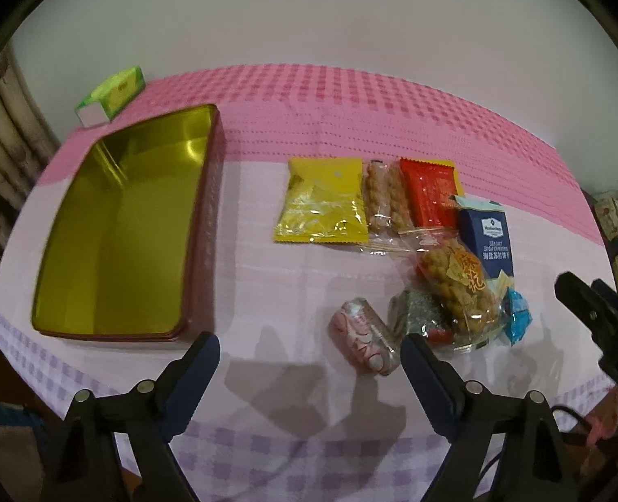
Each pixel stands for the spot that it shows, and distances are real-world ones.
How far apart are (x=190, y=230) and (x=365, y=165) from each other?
0.167m

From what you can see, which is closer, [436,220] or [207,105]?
[436,220]

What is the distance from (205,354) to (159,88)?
0.523m

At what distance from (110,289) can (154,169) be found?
0.144 metres

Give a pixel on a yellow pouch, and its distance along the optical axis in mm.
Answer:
(321, 201), 202 mm

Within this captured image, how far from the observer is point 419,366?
0.081 meters

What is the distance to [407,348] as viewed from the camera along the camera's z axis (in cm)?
9.3

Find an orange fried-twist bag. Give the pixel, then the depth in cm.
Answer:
(455,283), 14.4 cm

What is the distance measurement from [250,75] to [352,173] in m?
0.315

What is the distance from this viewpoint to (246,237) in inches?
8.02

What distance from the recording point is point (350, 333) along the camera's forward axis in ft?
0.472

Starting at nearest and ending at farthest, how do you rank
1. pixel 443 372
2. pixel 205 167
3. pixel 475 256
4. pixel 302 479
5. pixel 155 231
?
pixel 443 372, pixel 302 479, pixel 475 256, pixel 205 167, pixel 155 231

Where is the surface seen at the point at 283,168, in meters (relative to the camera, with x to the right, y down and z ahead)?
(-0.026, -0.083, 0.242)

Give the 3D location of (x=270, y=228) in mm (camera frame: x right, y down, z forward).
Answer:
(-32, -19, 208)

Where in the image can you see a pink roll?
(363, 336)

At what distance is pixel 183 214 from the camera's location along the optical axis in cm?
21.1

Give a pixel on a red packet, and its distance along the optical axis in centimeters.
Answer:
(431, 193), 20.1 centimeters

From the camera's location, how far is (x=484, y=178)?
26.0 cm

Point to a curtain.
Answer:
(7, 144)

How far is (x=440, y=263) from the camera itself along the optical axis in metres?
0.157

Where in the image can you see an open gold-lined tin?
(117, 242)

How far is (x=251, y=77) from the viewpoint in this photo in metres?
0.349

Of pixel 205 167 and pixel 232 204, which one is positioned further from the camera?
pixel 232 204
